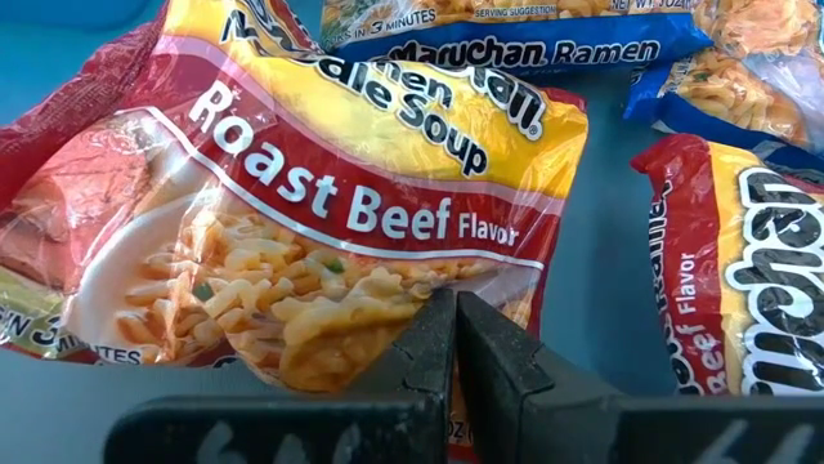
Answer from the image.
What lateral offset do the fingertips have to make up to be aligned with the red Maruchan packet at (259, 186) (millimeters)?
left: 43 millimeters

